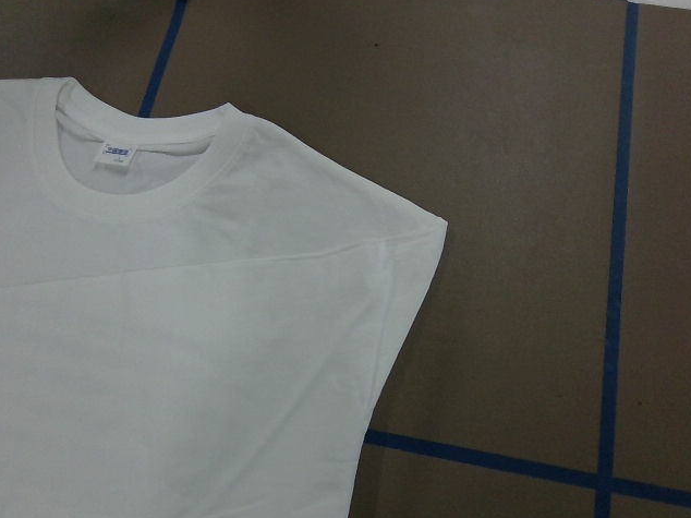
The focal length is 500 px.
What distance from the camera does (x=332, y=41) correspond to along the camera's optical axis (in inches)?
17.61

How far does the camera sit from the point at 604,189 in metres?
0.397

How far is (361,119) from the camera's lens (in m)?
0.424

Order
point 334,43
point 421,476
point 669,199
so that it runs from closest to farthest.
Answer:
point 421,476, point 669,199, point 334,43

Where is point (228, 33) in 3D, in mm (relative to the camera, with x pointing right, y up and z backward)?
(-106, 204, -455)

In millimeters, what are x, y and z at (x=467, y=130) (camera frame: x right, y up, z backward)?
(101, 107, -417)

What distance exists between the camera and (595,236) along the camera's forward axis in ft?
1.268

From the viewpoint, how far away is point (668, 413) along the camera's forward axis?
348mm

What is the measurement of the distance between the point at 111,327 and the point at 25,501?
0.421 ft

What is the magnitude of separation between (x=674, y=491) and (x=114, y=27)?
1.906ft

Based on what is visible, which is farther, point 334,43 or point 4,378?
point 334,43

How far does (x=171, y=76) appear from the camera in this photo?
445 mm

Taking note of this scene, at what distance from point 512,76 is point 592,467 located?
1.018 feet

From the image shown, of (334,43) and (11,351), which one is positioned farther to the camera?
(334,43)

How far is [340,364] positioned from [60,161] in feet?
0.954

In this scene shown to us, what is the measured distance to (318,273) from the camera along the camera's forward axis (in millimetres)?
387

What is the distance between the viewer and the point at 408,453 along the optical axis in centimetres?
34.9

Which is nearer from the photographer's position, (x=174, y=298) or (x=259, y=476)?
(x=259, y=476)

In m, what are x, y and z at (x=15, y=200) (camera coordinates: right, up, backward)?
(-0.273, 0.049, -0.416)

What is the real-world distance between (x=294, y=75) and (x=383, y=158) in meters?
0.111

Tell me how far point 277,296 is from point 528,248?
0.195 meters

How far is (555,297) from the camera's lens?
0.375 m

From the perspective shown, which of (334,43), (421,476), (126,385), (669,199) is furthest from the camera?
(334,43)
